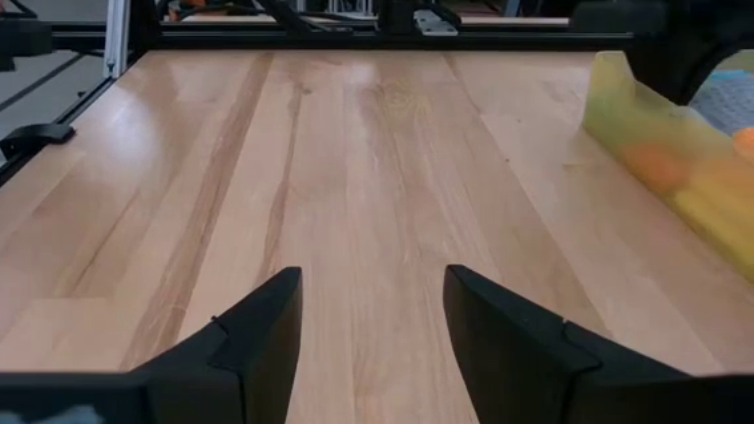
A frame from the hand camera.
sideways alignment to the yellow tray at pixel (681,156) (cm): right 24
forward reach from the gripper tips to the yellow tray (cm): 21
